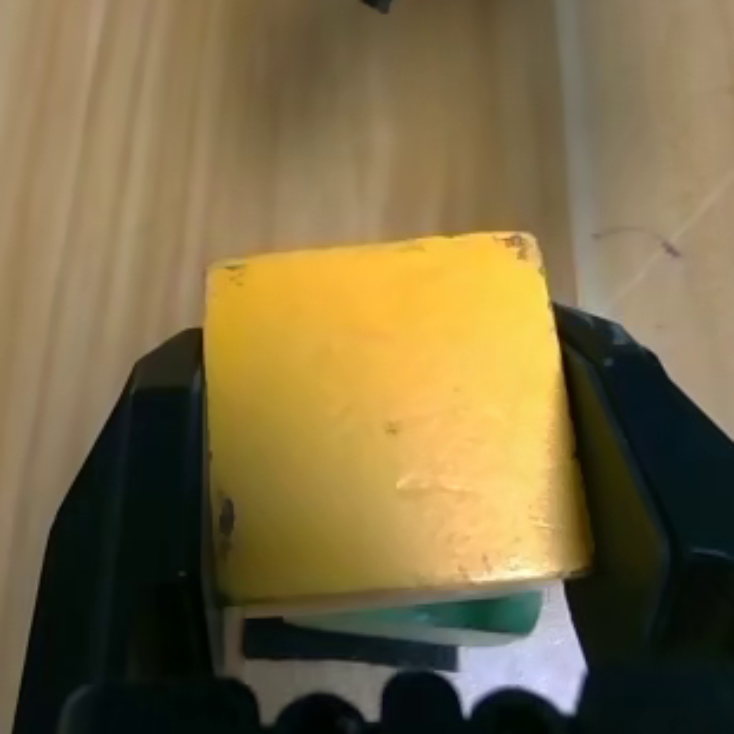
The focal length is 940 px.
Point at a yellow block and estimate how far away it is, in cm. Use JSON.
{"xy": [390, 423], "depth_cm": 11.0}
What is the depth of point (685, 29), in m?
0.28
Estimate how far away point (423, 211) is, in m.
0.26
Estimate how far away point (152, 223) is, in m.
0.27
